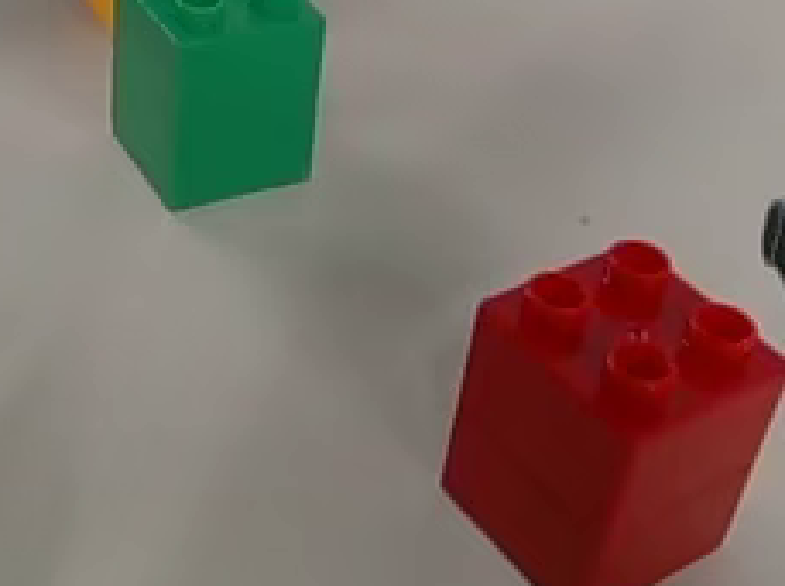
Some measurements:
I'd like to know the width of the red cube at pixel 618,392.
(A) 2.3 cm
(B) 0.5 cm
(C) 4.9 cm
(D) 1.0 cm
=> (C)
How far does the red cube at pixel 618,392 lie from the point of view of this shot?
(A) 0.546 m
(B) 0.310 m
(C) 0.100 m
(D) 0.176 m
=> (D)
